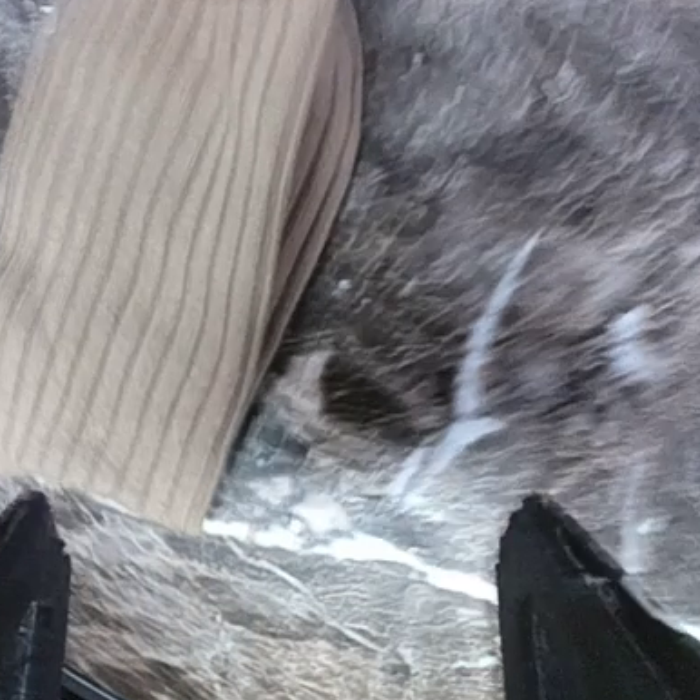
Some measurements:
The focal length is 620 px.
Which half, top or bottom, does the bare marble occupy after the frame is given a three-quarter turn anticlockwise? bottom
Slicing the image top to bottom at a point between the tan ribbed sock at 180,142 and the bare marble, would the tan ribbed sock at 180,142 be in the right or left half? left
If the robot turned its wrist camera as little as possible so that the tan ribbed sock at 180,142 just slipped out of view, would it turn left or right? right
